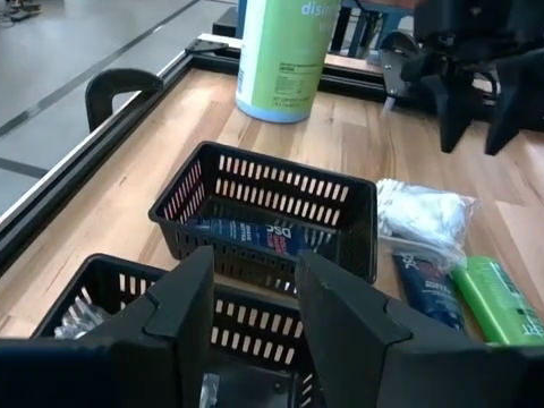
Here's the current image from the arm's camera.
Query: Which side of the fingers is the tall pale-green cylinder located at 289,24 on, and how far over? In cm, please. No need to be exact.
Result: I'd say 6 centimeters right.
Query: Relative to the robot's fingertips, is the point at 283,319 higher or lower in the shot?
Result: In the shot, the point at 283,319 appears lower than the robot's fingertips.
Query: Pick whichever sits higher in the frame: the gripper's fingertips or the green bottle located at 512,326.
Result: In the frame, the gripper's fingertips appear higher than the green bottle located at 512,326.
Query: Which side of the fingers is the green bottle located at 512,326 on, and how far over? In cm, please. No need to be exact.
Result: I'd say 19 centimeters right.
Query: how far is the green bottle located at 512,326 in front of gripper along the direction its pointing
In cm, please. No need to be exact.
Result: The green bottle located at 512,326 is 11 centimeters ahead.
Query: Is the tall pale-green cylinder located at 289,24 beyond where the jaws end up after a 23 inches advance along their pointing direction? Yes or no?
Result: No.
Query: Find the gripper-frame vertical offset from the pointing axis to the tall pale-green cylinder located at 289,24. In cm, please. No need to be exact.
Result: The gripper should go 11 centimeters up.
